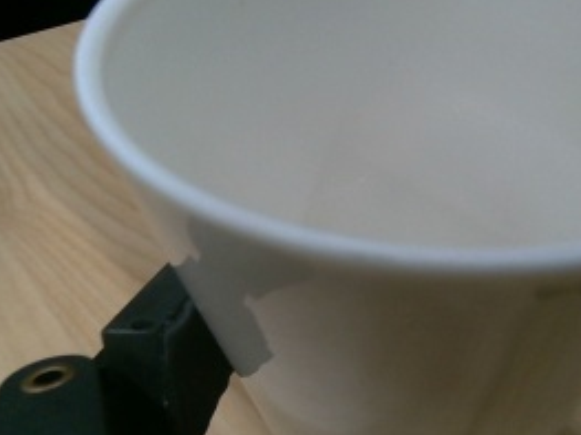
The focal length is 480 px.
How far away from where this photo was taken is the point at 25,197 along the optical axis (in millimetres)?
271

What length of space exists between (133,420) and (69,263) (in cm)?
17.6

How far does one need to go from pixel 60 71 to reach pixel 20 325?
0.753 ft

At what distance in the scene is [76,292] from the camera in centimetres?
22.0

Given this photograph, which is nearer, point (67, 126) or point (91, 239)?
point (91, 239)

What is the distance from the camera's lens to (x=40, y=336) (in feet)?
0.673

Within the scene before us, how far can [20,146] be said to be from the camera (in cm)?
30.7

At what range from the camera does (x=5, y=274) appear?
0.760 ft

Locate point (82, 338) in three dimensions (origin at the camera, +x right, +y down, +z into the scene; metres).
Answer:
(-0.080, 0.048, 0.202)

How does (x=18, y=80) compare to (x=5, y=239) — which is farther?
(x=18, y=80)

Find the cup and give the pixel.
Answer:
[447, 182]

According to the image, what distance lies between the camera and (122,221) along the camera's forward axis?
25.1cm

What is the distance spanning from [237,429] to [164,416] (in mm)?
106

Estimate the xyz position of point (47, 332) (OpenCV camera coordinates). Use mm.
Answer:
(-95, 46, 206)

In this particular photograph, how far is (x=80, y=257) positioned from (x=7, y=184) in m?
0.080

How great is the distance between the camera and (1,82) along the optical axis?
367 mm

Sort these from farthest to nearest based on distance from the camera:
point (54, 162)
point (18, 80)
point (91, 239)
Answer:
point (18, 80)
point (54, 162)
point (91, 239)

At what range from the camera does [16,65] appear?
0.387 metres
